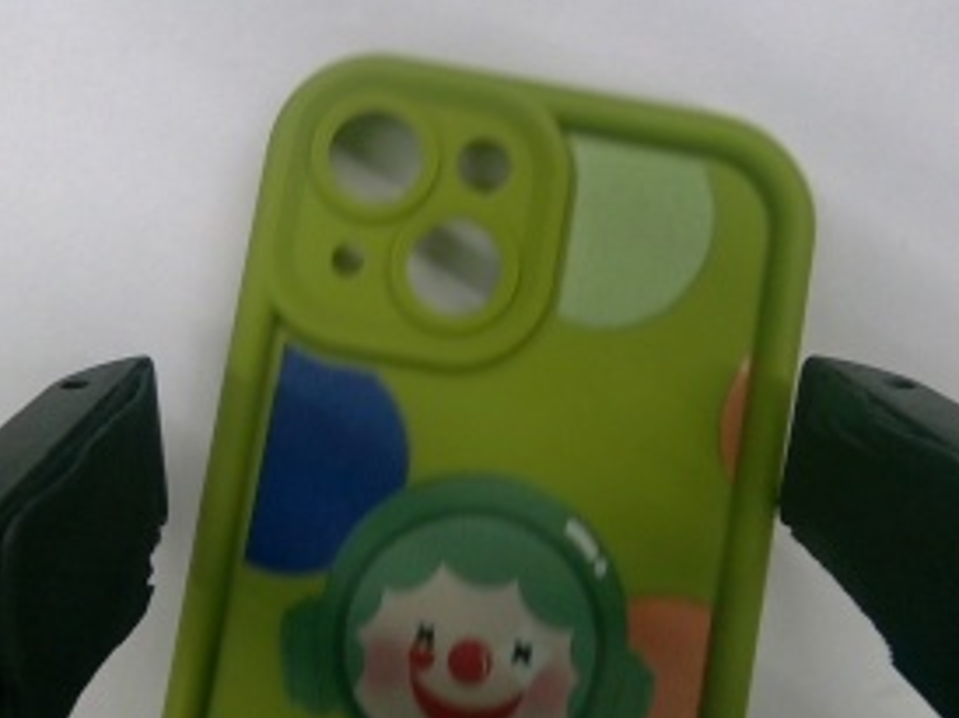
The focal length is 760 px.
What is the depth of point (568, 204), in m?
0.103
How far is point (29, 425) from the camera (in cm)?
7.5
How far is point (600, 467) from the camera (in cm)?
10.1
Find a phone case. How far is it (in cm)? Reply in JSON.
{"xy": [481, 565], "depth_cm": 10.0}
